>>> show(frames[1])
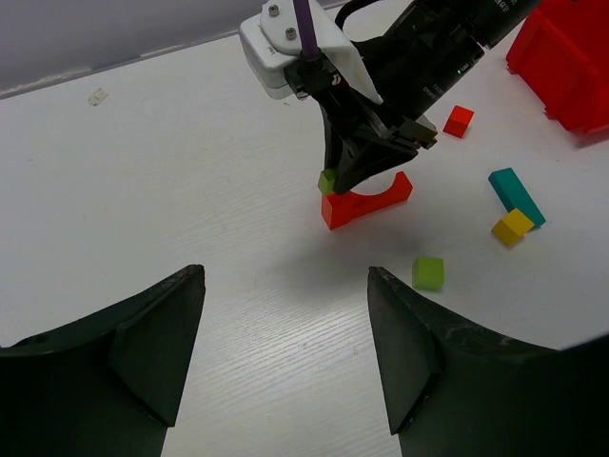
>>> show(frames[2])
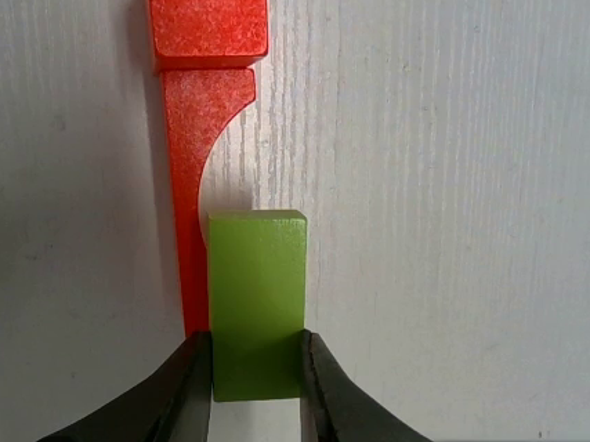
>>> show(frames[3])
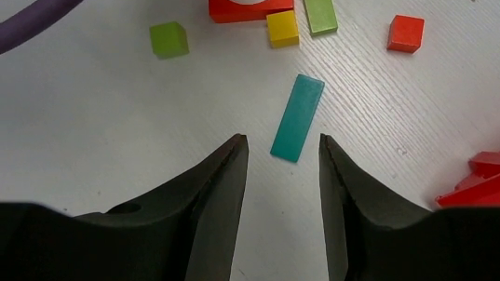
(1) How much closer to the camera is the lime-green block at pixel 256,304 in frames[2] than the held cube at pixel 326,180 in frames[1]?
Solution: 0.195 m
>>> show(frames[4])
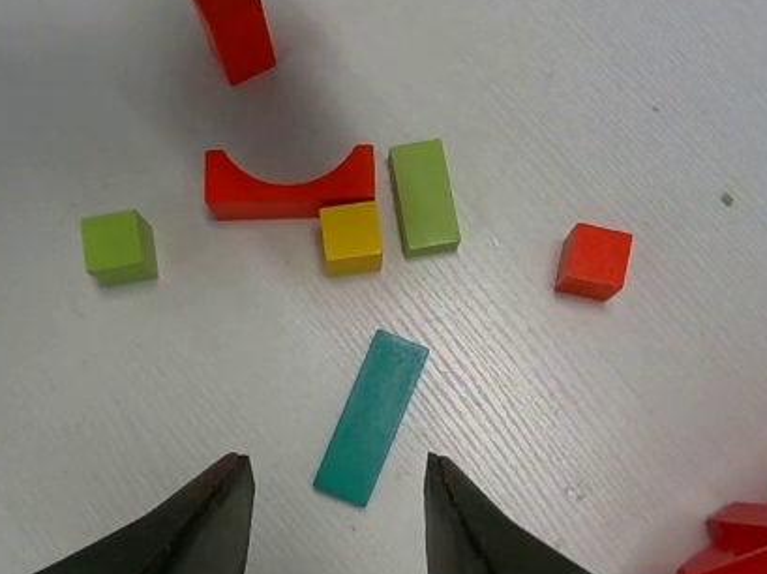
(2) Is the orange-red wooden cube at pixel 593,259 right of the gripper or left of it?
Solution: Right
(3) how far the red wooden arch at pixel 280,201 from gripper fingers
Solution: 0.205 m
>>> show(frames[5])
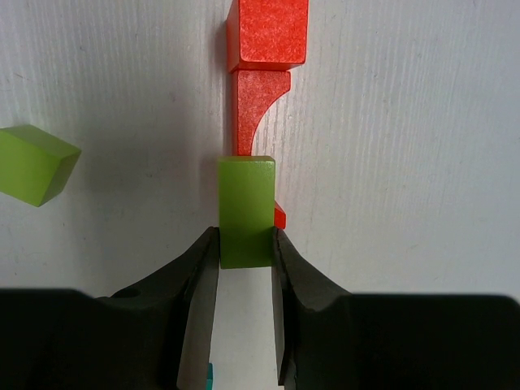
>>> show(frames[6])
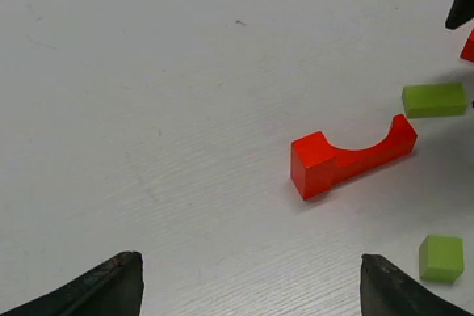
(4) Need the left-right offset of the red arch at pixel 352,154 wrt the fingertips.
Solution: 0.069 m right
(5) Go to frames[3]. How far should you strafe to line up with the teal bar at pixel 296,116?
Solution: 0.004 m right
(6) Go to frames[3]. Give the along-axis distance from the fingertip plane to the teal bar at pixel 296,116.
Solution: 0.114 m
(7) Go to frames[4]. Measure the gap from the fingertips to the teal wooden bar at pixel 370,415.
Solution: 0.176 m
